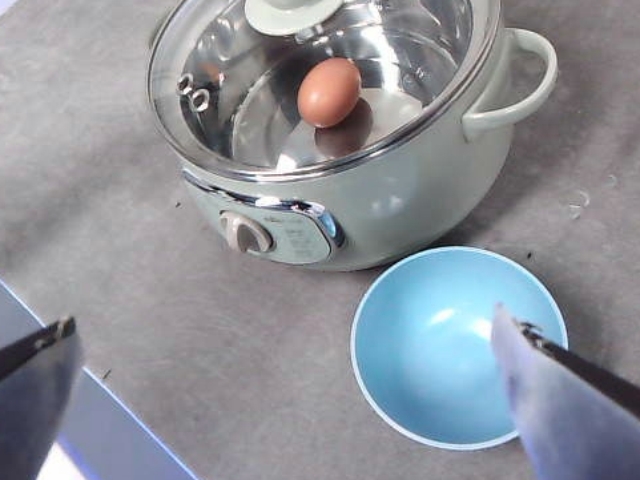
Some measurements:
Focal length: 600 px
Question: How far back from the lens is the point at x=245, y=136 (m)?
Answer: 0.467 metres

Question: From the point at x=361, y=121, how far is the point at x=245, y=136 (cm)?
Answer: 9.2 centimetres

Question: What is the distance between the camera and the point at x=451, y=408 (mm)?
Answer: 374 millimetres

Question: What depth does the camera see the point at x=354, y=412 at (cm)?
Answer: 40.0 centimetres

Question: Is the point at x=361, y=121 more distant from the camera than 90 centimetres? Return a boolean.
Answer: False

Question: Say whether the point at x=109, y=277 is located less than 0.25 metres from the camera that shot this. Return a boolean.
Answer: False

